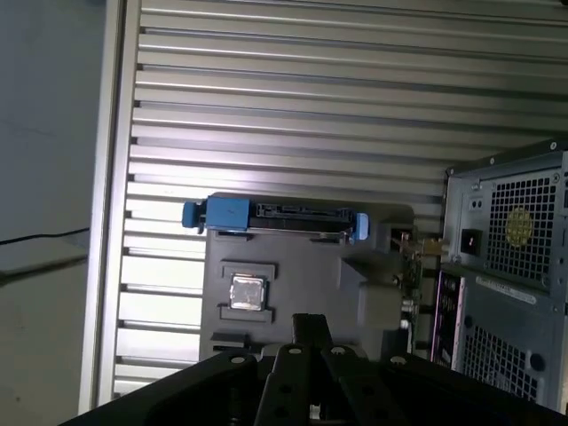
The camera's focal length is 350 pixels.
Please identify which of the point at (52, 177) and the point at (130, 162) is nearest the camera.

point at (130, 162)

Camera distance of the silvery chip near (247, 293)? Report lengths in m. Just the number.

0.356

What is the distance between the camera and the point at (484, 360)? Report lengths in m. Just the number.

0.276

